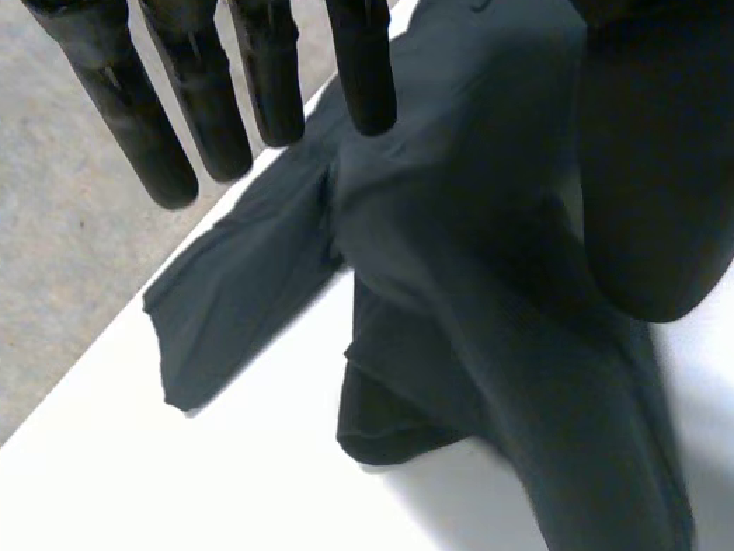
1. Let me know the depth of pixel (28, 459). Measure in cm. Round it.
57 cm.
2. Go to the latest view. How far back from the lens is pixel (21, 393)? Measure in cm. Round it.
63 cm.
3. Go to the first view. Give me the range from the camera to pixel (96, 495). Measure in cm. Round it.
47 cm.
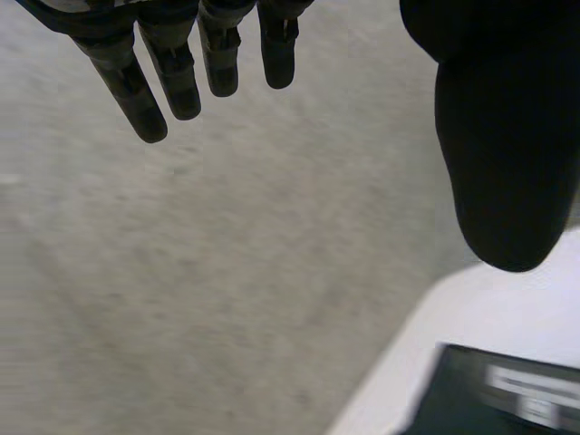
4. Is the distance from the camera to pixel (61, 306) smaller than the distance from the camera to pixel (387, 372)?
Yes.
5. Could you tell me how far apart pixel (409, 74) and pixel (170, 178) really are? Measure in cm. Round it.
89 cm.
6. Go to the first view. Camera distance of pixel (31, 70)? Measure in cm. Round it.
58 cm.
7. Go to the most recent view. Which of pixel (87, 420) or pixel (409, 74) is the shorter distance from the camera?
Pixel (87, 420).
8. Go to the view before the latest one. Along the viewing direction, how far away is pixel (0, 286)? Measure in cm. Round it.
60 cm.
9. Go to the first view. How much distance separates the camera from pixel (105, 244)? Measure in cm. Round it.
64 cm.
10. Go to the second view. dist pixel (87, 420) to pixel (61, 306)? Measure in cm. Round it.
17 cm.
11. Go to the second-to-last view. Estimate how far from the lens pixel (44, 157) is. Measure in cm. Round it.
60 cm.
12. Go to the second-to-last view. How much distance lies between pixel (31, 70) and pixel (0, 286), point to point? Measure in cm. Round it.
24 cm.
